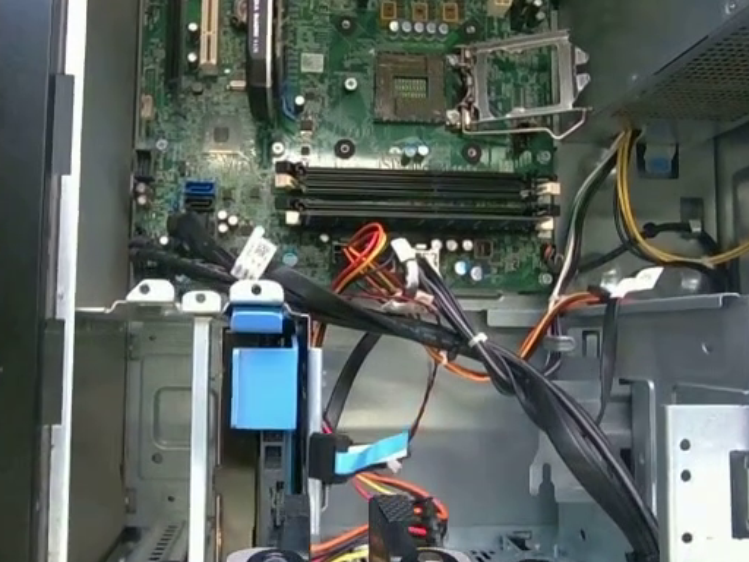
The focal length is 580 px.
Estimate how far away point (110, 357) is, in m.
0.303
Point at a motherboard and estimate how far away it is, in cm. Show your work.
Location: (335, 87)
Opposite edges: (137, 102), (552, 119)
Size in the image = sqrt((552 - 137)^2 + (119 - 102)^2) = 415 px
Physical size: about 23.6 cm
Depth = focal length * physical size / size in the image = 580 * 23.6 / 415 = 33.0 cm
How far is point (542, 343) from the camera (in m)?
0.318
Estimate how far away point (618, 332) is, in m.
0.271
